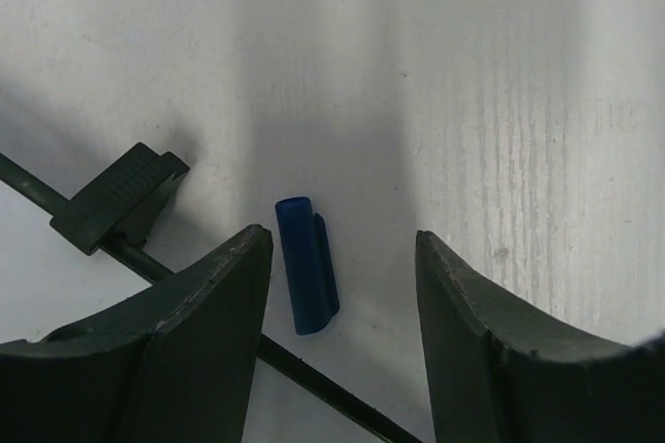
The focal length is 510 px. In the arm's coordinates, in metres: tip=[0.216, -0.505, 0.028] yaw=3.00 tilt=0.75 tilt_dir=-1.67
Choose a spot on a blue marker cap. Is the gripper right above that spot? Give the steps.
Blue marker cap: pixel (302, 223)
Where the gripper would land: (342, 231)
Error right in the picture ≈ -0.013 m
Error up in the picture ≈ 0.003 m
Picture right, in the arm's axes = (cos(yaw), sin(yaw)) = (cos(3.00), sin(3.00)) = (-0.990, 0.141)
Picture up, in the arm's axes = (-sin(yaw), cos(yaw)) = (-0.141, -0.990)
Move = error right × picture right + error up × picture up = -0.013 × (-0.990, 0.141) + 0.003 × (-0.141, -0.990) = (0.012, -0.005) m
New position = tip + move = (0.216, -0.505) + (0.012, -0.005) = (0.228, -0.510) m
Length of the move = √(0.012² + (-0.005)²) = 0.013 m
Lined up (within 0.02 m)? 0.013 < 0.02, so yes
